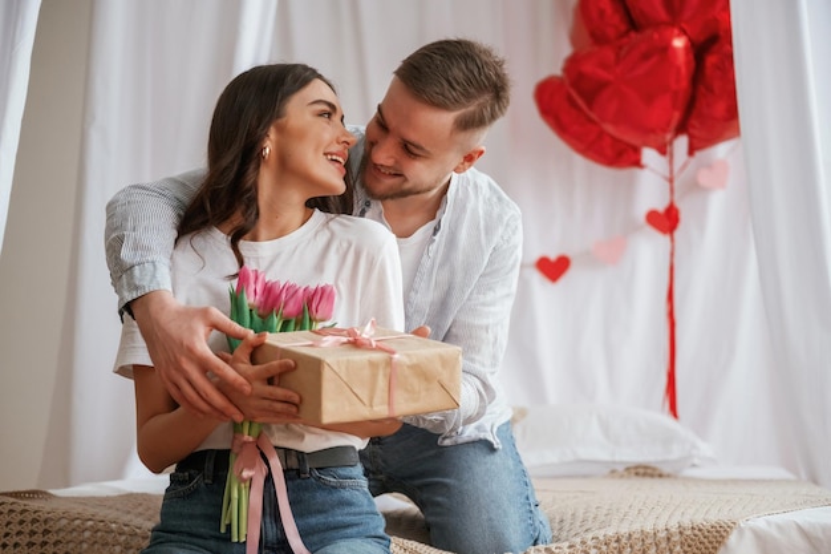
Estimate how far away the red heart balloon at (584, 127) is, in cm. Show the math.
Edge pixels: (541, 80), (638, 167)
Real size ≈ 40.3 cm
Size in pixels = √((638 - 541)² + (167 - 80)²) = 130 px
Focal length ≈ 1020 px
Depth = focal length · real size / size in pixels = 1020 · 40.3 / 130 = 316.2 cm
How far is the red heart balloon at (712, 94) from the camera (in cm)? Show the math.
Edge pixels: (728, 34), (690, 154)
Real size ≈ 36.5 cm
Size in pixels = √((728 - 690)² + (154 - 34)²) = 126 px
Depth = focal length · real size / size in pixels = 1020 · 36.5 / 126 = 295.5 cm
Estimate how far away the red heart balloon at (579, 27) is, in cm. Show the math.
Edge pixels: (575, 1), (590, 46)
Real size ≈ 14.8 cm
Size in pixels = √((590 - 575)² + (46 - 1)²) = 47 px
Depth = focal length · real size / size in pixels = 1020 · 14.8 / 47 = 321.2 cm
